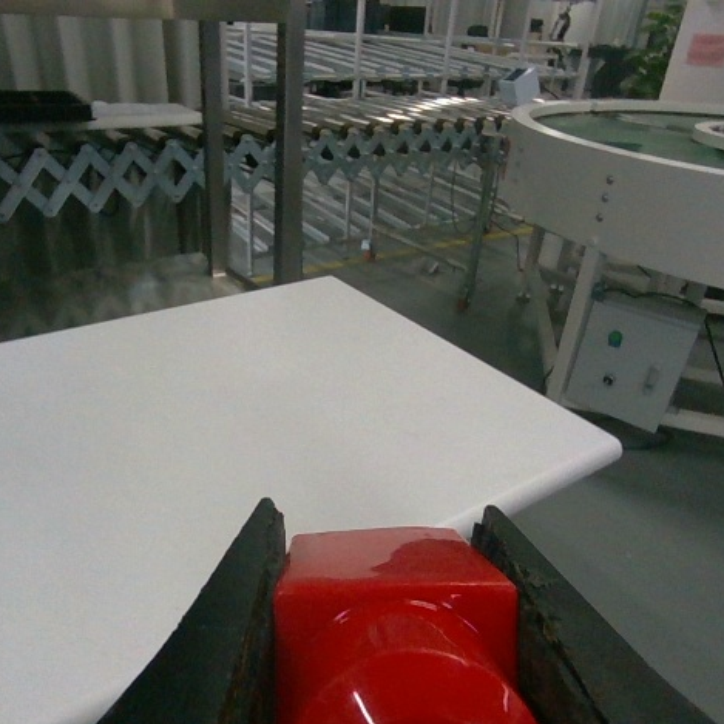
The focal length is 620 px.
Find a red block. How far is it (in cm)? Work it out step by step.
Pixel: (395, 610)
Edges: (275, 634), (516, 634)
Size in pixels = 516 − 275 = 241 px
Physical size ≈ 2.9 cm
Distance = focal length × physical size / size in pixels = 620 × 2.9 / 241 = 7.5 cm
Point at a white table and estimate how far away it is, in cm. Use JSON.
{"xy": [127, 448], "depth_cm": 55.2}
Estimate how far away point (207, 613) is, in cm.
7.4
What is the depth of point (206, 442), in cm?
56.3
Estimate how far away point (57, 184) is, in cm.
159.3
